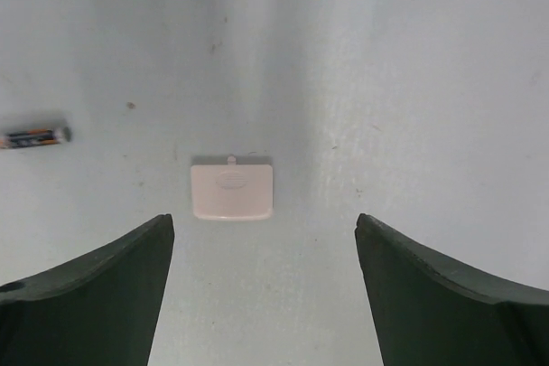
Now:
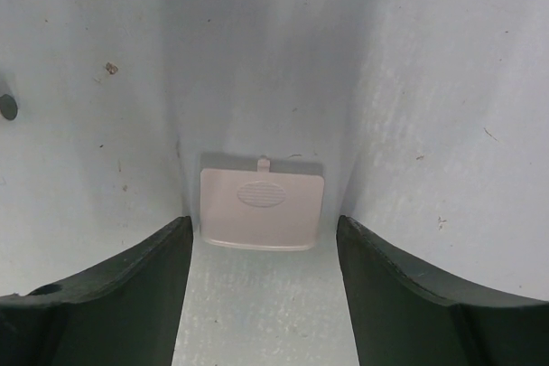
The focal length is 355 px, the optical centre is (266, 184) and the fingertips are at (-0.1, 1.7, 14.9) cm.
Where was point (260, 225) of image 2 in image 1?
[233, 203]
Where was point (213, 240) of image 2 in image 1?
[201, 215]
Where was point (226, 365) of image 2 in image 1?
[221, 322]
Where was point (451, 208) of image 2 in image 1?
[364, 182]
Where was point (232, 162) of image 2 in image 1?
[212, 160]
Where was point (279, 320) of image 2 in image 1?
[256, 279]
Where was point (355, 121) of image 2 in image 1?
[288, 126]
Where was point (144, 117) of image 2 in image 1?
[153, 135]
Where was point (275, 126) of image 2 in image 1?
[237, 133]
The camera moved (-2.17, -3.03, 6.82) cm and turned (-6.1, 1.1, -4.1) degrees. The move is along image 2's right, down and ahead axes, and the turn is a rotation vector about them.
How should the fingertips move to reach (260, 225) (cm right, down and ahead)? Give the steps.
In image 1: (233, 203)
Lens distortion: small
Without the rotation = (233, 203) rotated by (6.1, -1.1, 4.1) degrees = (226, 163)
Disparity in y = 163 - 225 = -62 px
Pixels from centre = 163 - 184 = -21 px
Depth = (focal length * move down - pixels from centre * move ahead) / disparity = (355 * (-3.03) - (-21) * 6.82) / (-62) = (-1075.65 - (-143.22)) / (-62) = -932.43 / (-62) = 15.0 cm
Right of the camera = (x - centre x) * depth / focal length = (260 - 266) * 15.0 / 355 = -0.3 cm
Down from the camera = (y - centre y) * depth / focal length = (225 - 184) * 15.0 / 355 = 1.7 cm
Offset = (right, down, depth) - fingertips = (-0.3, 1.7, 15.0) - (-0.1, 1.7, 14.9) = (-0.2, 0.0, 0.1) cm
Between the fingers? yes
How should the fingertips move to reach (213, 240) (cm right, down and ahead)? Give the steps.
In image 1: (201, 215)
Lens distortion: small
Without the rotation = (201, 215) rotated by (6.1, -1.1, 4.1) degrees = (193, 172)
Disparity in y = 172 - 240 = -68 px
Pixels from centre = 172 - 184 = -12 px
Depth = (focal length * move down - pixels from centre * move ahead) / disparity = (355 * (-3.03) - (-12) * 6.82) / (-68) = (-1075.65 - (-81.84)) / (-68) = -993.81 / (-68) = 14.6 cm
Right of the camera = (x - centre x) * depth / focal length = (213 - 266) * 14.6 / 355 = -2.2 cm
Down from the camera = (y - centre y) * depth / focal length = (240 - 184) * 14.6 / 355 = 2.3 cm
Offset = (right, down, depth) - fingertips = (-2.2, 2.3, 14.6) - (-0.1, 1.7, 14.9) = (-2.1, 0.6, -0.3) cm
Between the fingers? maybe
